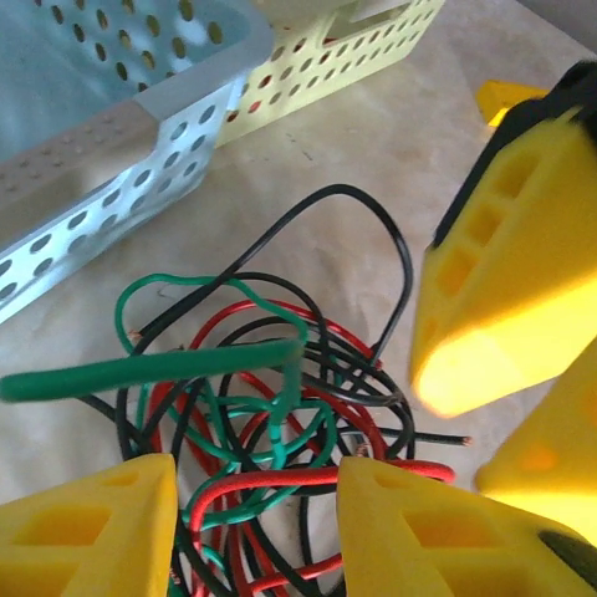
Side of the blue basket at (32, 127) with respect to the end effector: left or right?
I'd say left.
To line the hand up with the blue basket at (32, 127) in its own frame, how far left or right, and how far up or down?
The sideways and vertical offset from the gripper's axis to the blue basket at (32, 127) is 10.1 centimetres to the left and 4.7 centimetres up.
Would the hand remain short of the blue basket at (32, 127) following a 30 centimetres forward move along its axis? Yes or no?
no
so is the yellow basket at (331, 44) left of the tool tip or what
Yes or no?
no
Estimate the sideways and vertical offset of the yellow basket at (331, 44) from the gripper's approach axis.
It's 3.7 centimetres to the right and 8.1 centimetres up in the gripper's frame.
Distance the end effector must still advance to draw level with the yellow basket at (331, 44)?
20.9 centimetres.
